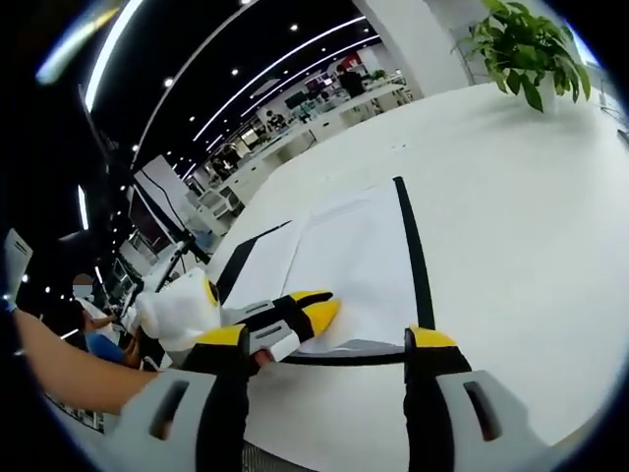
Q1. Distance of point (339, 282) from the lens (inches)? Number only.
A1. 9.8

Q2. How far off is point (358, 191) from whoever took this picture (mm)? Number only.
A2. 412

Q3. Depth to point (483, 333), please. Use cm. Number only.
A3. 12.2

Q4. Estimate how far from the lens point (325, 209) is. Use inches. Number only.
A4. 15.9

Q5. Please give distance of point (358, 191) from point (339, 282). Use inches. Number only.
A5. 9.1

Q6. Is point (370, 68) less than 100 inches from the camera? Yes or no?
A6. No

